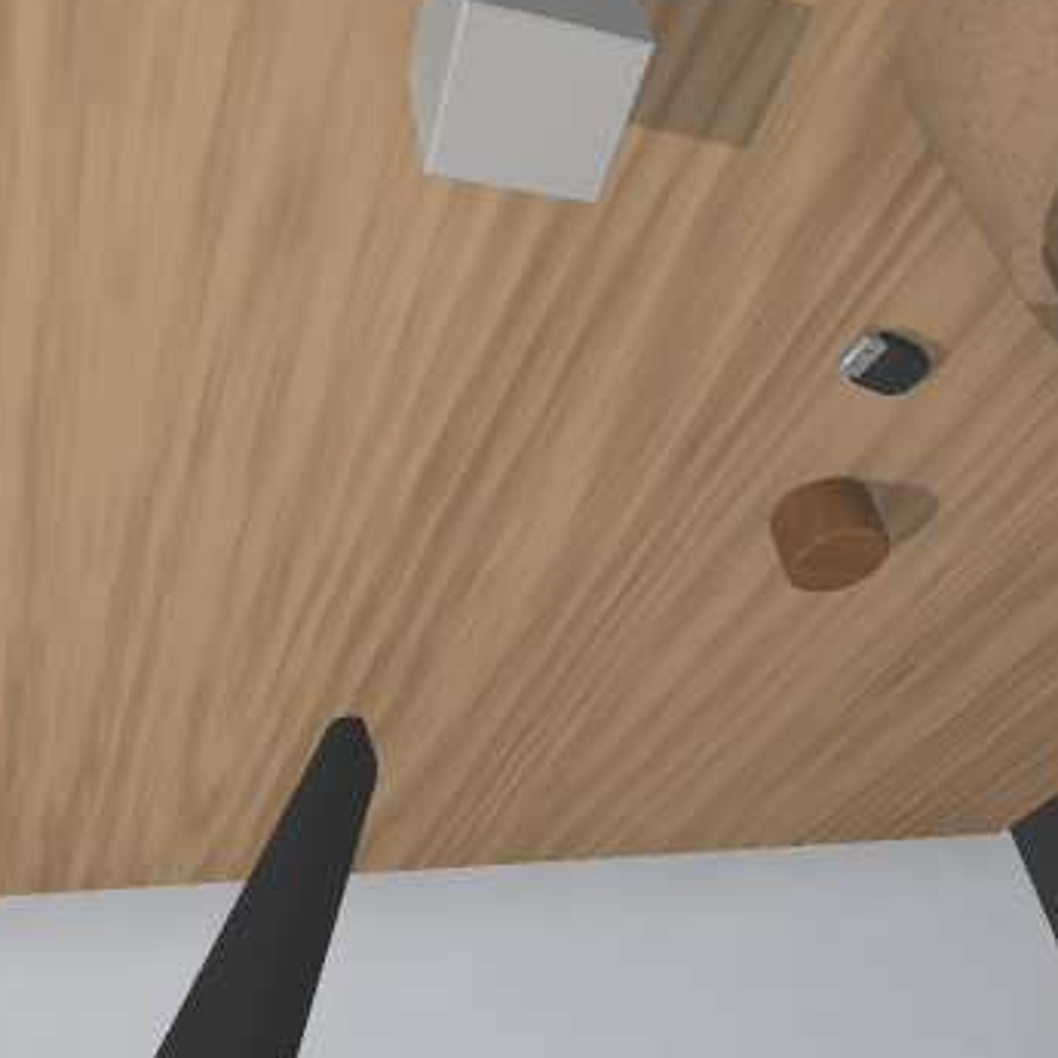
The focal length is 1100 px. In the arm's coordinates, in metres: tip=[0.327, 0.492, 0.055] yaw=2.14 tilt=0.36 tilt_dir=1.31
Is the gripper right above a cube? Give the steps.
Cube: at (525, 72)
Spot straight below the gripper: (532, 69)
Gap right in the picture ≈ -0.001 m
Gap up in the picture ≈ 0.000 m
Picture right, in the arm's axes = (cos(yaw), sin(yaw)) = (cos(2.14), sin(2.14)) = (-0.539, 0.842)
Picture up, in the arm's axes = (-sin(yaw), cos(yaw)) = (-0.842, -0.539)
Move = gap right × picture right + gap up × picture up = -0.001 × (-0.539, 0.842) + 0.000 × (-0.842, -0.539) = (0.001, -0.001) m
Target = tip + move = (0.327, 0.492) + (0.001, -0.001) = (0.328, 0.491) m
Length of the move = √(0.001² + (-0.001)²) = 0.001 m
Lined up (within 0.02 m)? 0.001 < 0.02, so yes
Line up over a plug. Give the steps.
Plug: at (884, 363)
Spot straight below the gripper: (532, 69)
Gap right in the picture ≈ 0.093 m
Gap up in the picture ≈ -0.131 m
Picture right, in the arm's axes = (cos(yaw), sin(yaw)) = (cos(2.14), sin(2.14)) = (-0.539, 0.842)
Picture up, in the arm's axes = (-sin(yaw), cos(yaw)) = (-0.842, -0.539)
Move = gap right × picture right + gap up × picture up = 0.093 × (-0.539, 0.842) + (-0.131) × (-0.842, -0.539) = (0.060, 0.149) m
Target = tip + move = (0.327, 0.492) + (0.060, 0.149) = (0.387, 0.641) m
Length of the move = √(0.060² + 0.149²) = 0.161 m
Lined up to begin with (within 0.02 m)? 0.161 ≥ 0.02, so no
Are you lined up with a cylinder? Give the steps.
Cylinder: at (829, 535)
Spot straight below the gripper: (532, 69)
Gap right in the picture ≈ 0.076 m
Gap up in the picture ≈ -0.196 m
Picture right, in the arm's axes = (cos(yaw), sin(yaw)) = (cos(2.14), sin(2.14)) = (-0.539, 0.842)
Picture up, in the arm's axes = (-sin(yaw), cos(yaw)) = (-0.842, -0.539)
Move = gap right × picture right + gap up × picture up = 0.076 × (-0.539, 0.842) + (-0.196) × (-0.842, -0.539) = (0.124, 0.170) m
Target = tip + move = (0.327, 0.492) + (0.124, 0.170) = (0.451, 0.662) m
Length of the move = √(0.124² + 0.170²) = 0.210 m
Lined up (within 0.02 m)? 0.210 ≥ 0.02, so no
